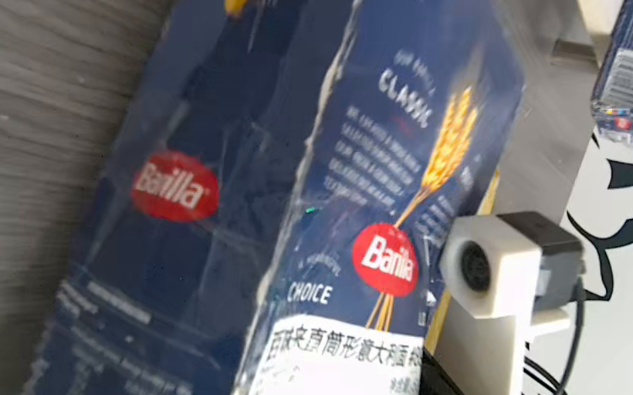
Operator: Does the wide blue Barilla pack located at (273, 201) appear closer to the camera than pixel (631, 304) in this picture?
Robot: yes
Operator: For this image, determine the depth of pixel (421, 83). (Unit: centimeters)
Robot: 15.2 cm from the camera.
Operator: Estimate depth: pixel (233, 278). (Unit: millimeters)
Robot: It's about 130 mm away.
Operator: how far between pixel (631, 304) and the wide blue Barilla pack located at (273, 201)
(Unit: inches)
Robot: Straight line: 31.3 in.
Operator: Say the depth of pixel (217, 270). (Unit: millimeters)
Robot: I'd estimate 131 mm.
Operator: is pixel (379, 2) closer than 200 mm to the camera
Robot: yes
